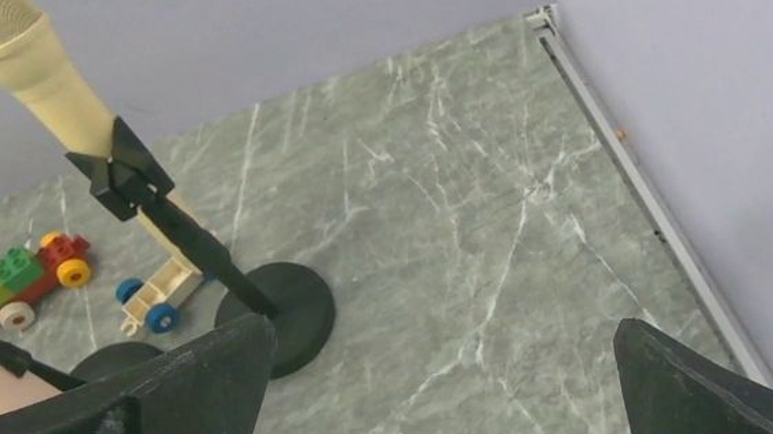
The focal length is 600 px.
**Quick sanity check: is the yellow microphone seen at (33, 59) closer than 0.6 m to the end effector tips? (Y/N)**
Y

